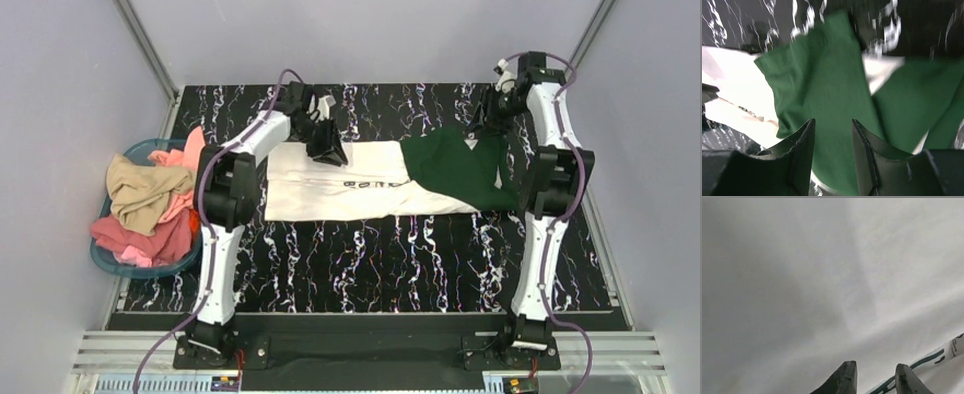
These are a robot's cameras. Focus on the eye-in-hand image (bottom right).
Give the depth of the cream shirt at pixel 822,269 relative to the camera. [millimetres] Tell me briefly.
Measured from the camera, the cream shirt at pixel 822,269 is 157 mm away.
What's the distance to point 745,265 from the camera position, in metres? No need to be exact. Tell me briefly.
Point 745,265 appears at a camera distance of 0.14 m.
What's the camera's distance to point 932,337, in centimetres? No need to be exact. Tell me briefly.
The camera is separated from point 932,337 by 21 cm.
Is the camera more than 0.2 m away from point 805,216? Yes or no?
No
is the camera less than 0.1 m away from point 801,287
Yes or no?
No
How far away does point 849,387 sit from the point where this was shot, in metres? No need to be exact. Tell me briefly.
The z-distance from the camera to point 849,387 is 0.11 m.
